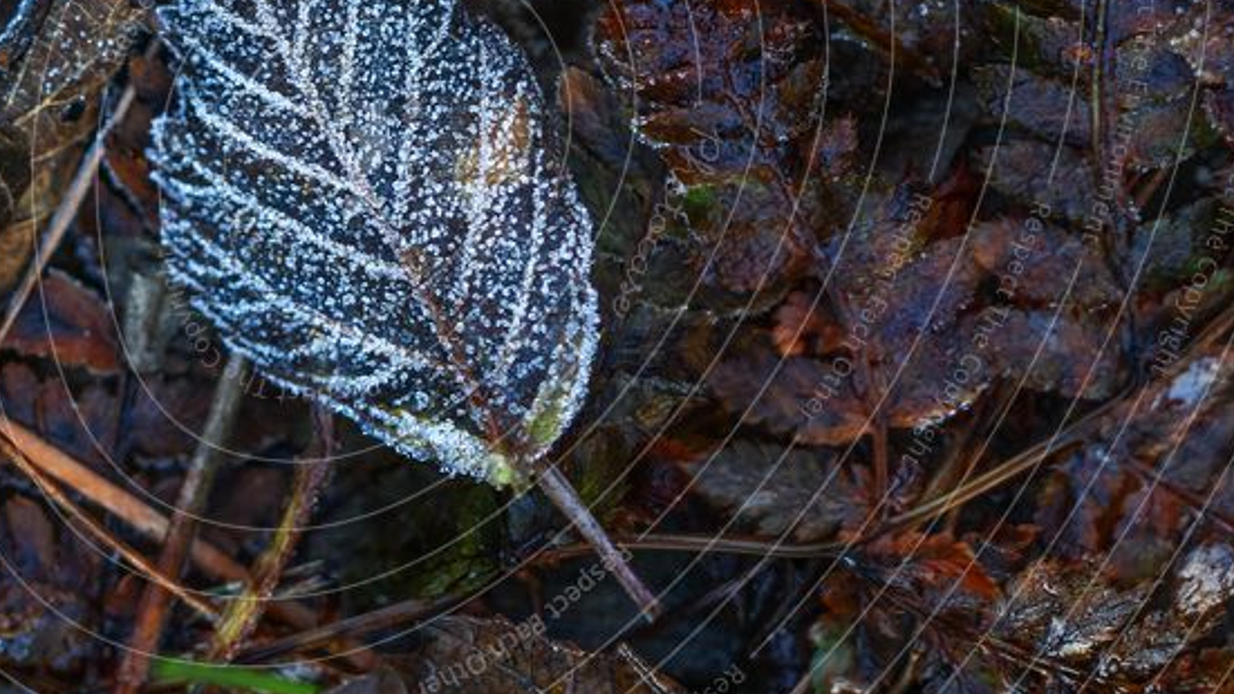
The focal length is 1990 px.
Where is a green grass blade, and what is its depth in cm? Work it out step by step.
Pixel: (234, 679)
Endpoints: (153, 666), (321, 692)
Apparent size = sqrt((321 - 153)^2 + (692 - 666)^2) = 170 px
True size ≈ 1.8 cm
Distance = focal length * true size / apparent size = 1990 * 1.8 / 170 = 21.1 cm
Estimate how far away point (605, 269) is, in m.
0.21
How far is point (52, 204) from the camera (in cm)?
21.4
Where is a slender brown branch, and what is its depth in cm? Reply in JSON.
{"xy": [52, 233], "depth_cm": 21.4}
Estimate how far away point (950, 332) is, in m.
0.21
